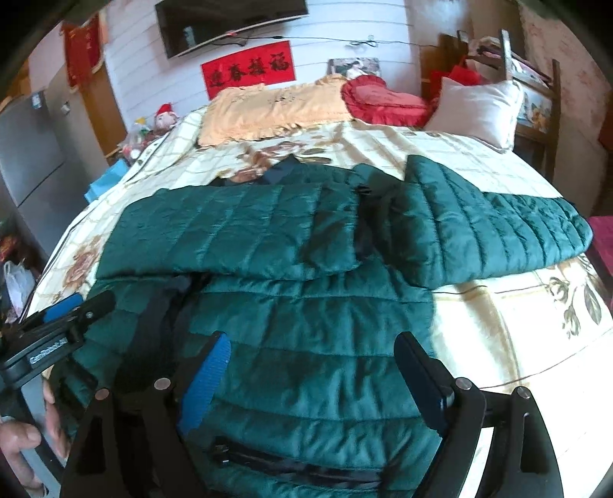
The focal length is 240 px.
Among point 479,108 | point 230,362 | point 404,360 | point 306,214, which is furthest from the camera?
point 479,108

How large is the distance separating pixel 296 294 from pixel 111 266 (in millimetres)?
281

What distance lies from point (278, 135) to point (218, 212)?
2.408 ft

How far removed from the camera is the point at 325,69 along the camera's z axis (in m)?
0.88

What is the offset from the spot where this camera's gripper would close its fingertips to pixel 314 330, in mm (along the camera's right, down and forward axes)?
(3, 8, 48)

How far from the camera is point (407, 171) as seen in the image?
243 mm

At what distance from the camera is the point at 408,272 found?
193 mm

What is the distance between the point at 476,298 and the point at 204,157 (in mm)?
758

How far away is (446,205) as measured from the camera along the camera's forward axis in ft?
0.66

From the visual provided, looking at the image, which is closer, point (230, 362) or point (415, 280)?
point (230, 362)

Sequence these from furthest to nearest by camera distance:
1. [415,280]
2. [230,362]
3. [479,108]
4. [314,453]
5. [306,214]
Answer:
[479,108]
[306,214]
[415,280]
[230,362]
[314,453]

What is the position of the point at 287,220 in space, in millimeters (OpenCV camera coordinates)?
(-23, -55, 248)

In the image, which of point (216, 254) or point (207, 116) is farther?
point (207, 116)

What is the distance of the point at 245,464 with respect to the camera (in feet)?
0.37

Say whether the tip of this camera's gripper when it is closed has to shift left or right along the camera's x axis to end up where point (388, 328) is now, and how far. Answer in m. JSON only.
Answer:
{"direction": "right", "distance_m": 0.059}

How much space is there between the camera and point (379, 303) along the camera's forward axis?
0.600 feet

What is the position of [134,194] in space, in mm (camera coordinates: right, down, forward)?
(-565, -254, 583)

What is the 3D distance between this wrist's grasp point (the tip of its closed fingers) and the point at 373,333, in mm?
61

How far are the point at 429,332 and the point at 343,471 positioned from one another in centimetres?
12.0

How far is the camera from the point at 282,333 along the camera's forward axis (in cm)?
17.9

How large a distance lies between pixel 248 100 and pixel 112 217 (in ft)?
2.54

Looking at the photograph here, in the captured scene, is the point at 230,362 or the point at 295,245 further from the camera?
the point at 295,245

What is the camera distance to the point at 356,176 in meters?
0.29

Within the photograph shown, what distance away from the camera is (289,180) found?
0.33 meters

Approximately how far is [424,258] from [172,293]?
0.802ft

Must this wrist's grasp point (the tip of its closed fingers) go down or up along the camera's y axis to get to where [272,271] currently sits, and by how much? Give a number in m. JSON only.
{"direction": "up", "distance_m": 0.037}

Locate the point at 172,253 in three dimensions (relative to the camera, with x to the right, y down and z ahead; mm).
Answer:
(-149, -21, 228)
